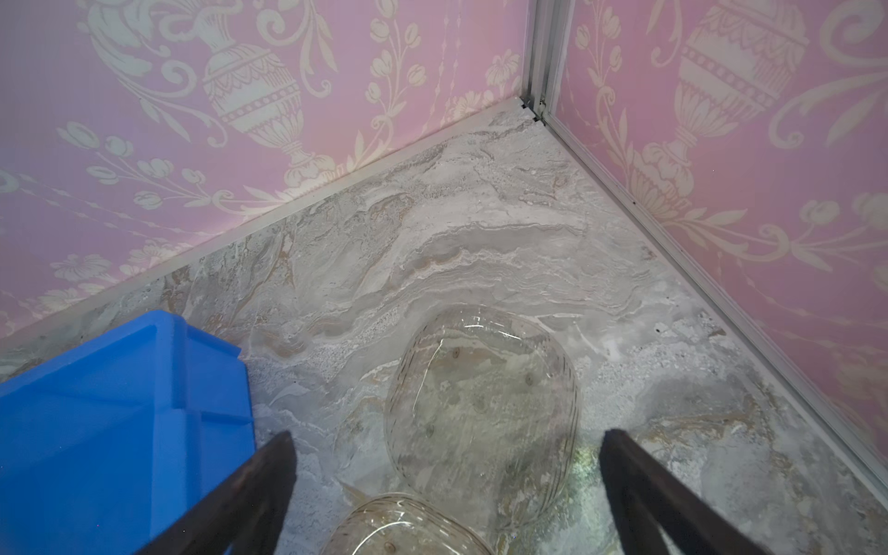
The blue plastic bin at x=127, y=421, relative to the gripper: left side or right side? left
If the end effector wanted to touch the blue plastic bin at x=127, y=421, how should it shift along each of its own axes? left 29.4 cm; down 16.0 cm; forward 14.2 cm
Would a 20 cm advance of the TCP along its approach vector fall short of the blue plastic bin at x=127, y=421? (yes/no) no
